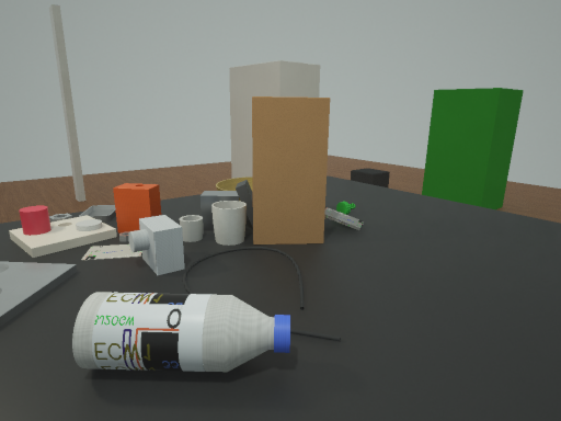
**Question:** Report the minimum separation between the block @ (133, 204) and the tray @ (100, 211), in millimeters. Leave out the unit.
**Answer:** 55

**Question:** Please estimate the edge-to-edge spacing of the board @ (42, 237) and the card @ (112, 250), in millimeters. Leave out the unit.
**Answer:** 17

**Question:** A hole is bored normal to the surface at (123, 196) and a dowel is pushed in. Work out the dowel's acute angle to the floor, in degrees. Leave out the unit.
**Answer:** 0

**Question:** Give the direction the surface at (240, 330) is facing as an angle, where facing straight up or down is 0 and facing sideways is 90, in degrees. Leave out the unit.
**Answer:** 57

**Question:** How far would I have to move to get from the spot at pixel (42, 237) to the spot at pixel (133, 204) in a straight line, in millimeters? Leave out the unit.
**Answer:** 141

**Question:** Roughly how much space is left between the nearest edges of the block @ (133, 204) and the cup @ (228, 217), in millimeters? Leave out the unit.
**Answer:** 110

